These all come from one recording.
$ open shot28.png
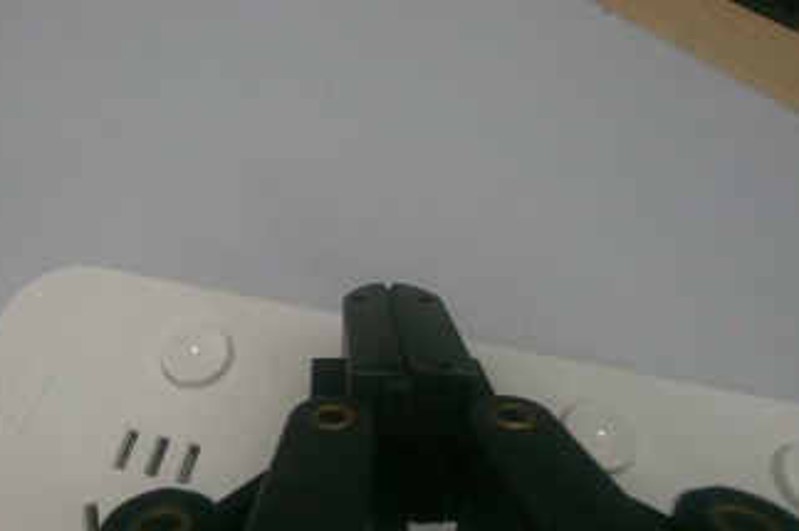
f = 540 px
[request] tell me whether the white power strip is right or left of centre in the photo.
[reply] Left.
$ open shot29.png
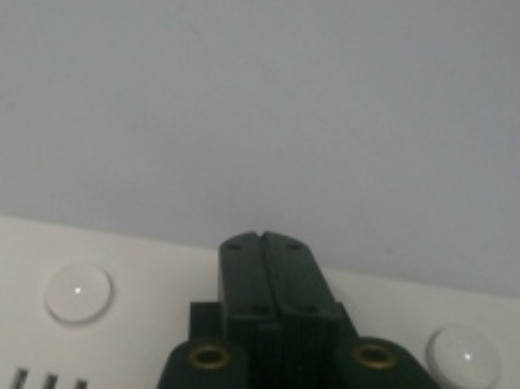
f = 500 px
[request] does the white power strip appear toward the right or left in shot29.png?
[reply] Left.
